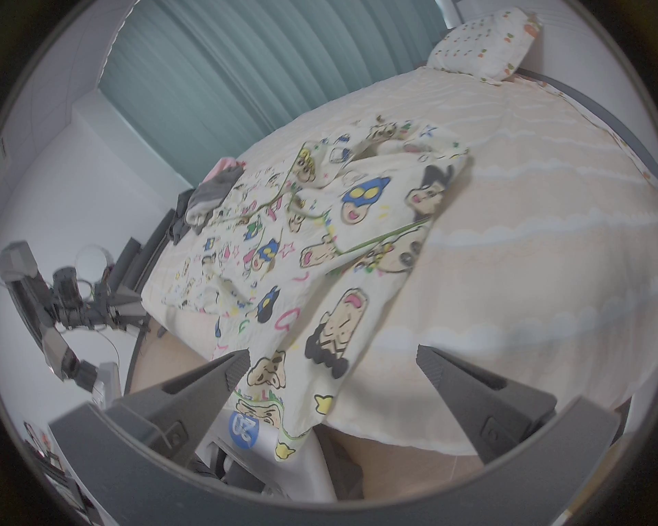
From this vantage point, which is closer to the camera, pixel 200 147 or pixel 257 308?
pixel 257 308

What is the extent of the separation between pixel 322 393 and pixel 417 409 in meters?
0.061

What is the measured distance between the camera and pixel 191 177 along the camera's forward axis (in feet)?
6.484

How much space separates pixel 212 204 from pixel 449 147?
2.179 ft

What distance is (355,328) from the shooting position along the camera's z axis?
113mm

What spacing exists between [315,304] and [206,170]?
2671mm

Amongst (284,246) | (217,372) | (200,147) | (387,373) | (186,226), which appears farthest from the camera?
(200,147)

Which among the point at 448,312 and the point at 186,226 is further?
the point at 186,226

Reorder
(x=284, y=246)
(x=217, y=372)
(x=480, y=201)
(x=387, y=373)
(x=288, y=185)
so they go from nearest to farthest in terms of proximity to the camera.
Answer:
(x=217, y=372) < (x=387, y=373) < (x=480, y=201) < (x=284, y=246) < (x=288, y=185)

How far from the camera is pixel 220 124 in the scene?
4.388 ft

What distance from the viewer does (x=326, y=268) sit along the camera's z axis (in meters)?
0.148

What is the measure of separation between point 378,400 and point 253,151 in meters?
1.282

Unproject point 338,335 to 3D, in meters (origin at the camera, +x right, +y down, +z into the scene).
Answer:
(0.006, 0.049, 0.115)

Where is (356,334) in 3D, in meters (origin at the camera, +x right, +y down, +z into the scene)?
(0.018, 0.047, 0.111)

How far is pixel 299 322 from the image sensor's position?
133mm

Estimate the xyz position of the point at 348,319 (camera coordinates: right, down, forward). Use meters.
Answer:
(0.014, 0.039, 0.118)

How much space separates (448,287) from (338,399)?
104 mm

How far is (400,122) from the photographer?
7.45 inches

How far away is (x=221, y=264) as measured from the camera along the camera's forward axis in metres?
0.268

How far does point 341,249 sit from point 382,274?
1.72 inches

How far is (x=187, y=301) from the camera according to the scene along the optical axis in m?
0.273

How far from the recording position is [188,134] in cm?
140.3

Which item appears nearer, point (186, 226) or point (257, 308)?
point (257, 308)
